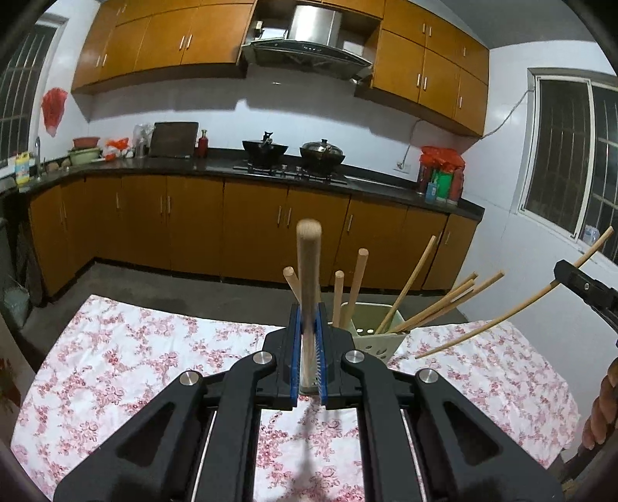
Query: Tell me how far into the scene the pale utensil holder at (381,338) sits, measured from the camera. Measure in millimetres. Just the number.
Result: 280
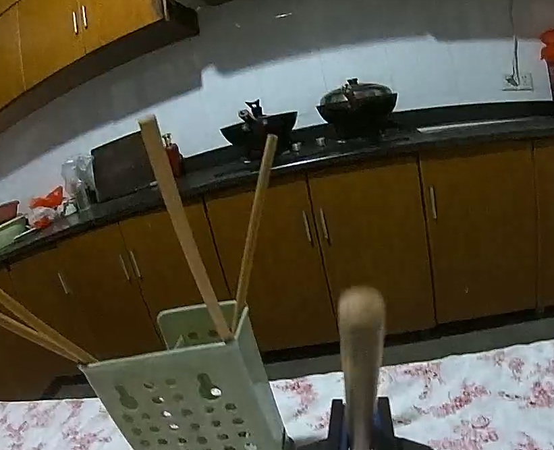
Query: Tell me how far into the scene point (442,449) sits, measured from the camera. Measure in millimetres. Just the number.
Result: 277
